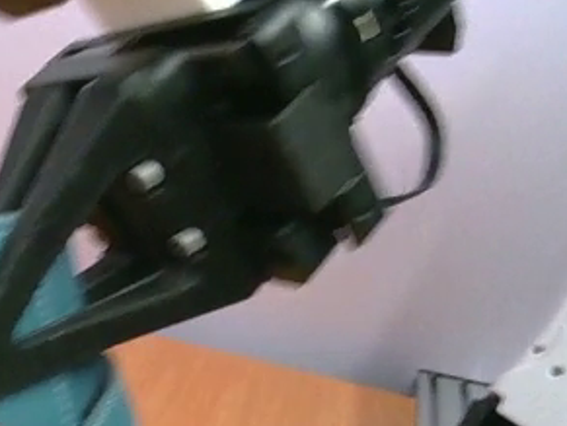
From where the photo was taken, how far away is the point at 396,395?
76.3 cm

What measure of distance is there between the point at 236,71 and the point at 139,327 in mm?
66

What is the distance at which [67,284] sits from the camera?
188 millimetres

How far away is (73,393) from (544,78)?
0.605 m

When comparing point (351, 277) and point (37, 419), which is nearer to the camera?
point (37, 419)

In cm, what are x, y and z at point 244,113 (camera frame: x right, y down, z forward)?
(-0.9, -2.3, 18.3)

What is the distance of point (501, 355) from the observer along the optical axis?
792 mm

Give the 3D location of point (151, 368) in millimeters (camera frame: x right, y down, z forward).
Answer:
(-128, 151, 725)

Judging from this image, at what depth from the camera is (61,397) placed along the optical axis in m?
0.187

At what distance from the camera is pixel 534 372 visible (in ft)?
1.511

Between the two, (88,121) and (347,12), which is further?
(347,12)

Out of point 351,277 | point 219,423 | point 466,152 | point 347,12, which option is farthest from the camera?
point 351,277

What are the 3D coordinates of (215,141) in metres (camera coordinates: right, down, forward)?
(-0.017, -0.017, 0.187)

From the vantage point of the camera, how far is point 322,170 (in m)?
0.184

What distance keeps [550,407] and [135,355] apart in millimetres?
420

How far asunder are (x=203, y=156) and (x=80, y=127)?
30 millimetres

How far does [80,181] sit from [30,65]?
25.89 inches

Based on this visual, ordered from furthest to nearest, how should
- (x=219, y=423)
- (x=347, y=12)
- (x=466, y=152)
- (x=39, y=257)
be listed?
(x=466, y=152) → (x=219, y=423) → (x=347, y=12) → (x=39, y=257)

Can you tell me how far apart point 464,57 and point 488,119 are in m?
0.059

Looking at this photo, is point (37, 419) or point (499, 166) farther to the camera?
point (499, 166)

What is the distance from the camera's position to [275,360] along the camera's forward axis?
819 mm

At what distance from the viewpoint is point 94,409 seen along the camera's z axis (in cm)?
19.5

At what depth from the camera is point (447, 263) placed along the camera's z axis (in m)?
0.767
